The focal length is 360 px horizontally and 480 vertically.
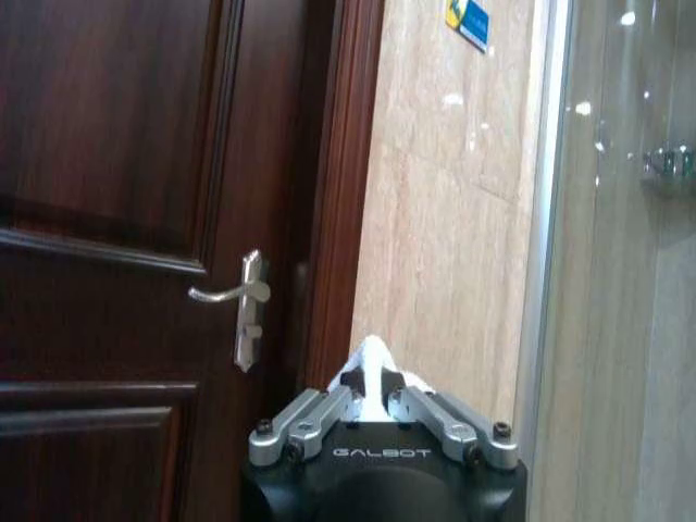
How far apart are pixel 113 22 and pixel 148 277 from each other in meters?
0.26

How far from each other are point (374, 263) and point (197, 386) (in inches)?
12.27

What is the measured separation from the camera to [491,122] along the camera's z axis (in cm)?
75.0

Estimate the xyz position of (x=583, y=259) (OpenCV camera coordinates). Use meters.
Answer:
(0.498, -0.012, 0.760)

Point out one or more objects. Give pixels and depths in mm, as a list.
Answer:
- towel (373, 352): 203 mm

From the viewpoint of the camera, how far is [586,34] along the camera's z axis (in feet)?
2.69

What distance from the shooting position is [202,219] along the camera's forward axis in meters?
0.54

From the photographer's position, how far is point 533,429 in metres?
0.78

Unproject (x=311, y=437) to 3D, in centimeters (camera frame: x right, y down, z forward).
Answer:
(-1.5, 4.6, 12.7)

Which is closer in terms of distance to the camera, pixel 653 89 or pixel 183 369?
pixel 183 369

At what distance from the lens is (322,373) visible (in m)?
0.53

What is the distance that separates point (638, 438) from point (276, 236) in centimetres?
71.0

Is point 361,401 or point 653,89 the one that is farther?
point 653,89

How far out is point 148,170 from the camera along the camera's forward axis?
0.50m

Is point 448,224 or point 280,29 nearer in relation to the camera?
point 280,29

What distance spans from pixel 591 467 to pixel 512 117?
0.57 m

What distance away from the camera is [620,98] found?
2.475 ft

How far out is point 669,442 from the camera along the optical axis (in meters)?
0.62
